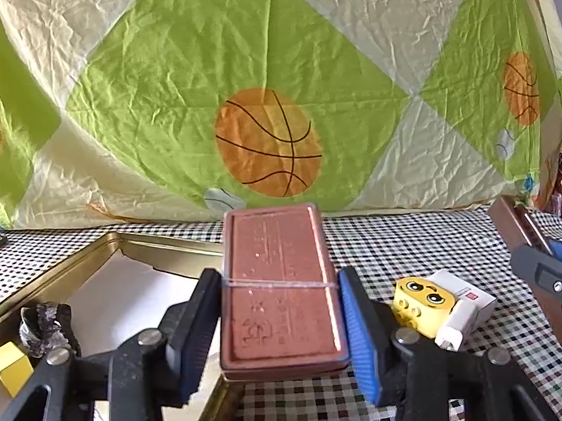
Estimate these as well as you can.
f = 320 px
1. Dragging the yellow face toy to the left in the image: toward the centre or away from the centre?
toward the centre
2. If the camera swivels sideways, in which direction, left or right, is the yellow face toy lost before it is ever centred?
left
